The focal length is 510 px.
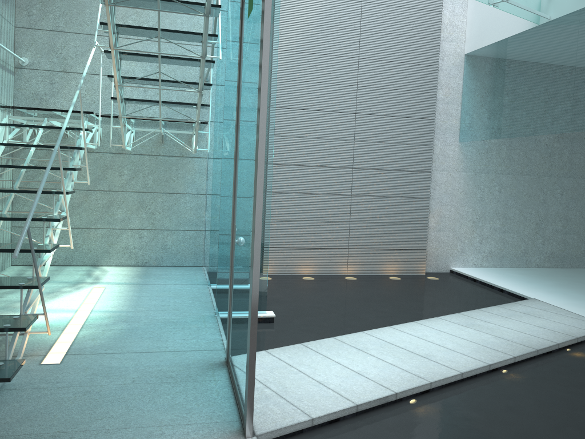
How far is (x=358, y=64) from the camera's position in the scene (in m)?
5.74

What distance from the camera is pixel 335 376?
2.76m

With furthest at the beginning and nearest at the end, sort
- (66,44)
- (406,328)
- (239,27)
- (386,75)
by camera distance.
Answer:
(386,75) → (66,44) → (406,328) → (239,27)

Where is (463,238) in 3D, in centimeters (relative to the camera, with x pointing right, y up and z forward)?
(215, -46, 639)

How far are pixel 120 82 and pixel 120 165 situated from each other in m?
1.56

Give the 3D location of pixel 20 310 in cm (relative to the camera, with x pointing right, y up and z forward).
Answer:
(-148, -59, 276)

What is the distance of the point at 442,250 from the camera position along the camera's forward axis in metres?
6.33

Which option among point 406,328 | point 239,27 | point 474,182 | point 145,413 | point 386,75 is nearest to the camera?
point 145,413

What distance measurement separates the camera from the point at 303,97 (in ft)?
18.4

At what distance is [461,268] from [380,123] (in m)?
2.11

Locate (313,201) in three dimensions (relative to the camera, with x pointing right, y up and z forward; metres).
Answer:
(0.24, 0.01, 5.73)

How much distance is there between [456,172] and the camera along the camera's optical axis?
631 centimetres

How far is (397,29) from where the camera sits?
5.82m

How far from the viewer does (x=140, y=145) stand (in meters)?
5.43

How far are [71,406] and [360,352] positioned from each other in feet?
5.46

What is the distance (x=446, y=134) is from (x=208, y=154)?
2.94m

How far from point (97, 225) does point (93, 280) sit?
844mm

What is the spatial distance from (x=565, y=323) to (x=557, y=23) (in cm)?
273

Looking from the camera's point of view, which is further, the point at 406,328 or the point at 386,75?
the point at 386,75

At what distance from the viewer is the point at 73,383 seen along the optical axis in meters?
2.52

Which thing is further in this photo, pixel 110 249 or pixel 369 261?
pixel 369 261

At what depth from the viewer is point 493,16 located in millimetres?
5661

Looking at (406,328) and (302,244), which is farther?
(302,244)
